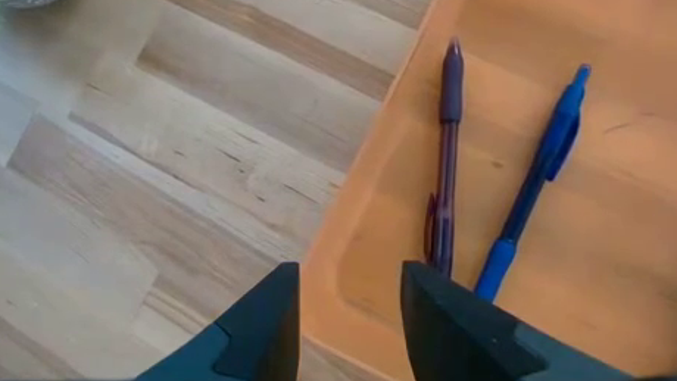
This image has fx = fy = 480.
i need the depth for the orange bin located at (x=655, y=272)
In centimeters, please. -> 24.5 cm
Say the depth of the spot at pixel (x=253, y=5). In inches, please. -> 10.9 in
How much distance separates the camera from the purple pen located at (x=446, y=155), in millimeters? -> 255 mm
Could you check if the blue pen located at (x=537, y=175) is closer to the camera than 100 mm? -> no
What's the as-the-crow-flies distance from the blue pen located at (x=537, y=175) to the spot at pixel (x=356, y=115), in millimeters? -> 99 mm
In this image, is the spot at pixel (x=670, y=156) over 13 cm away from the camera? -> yes
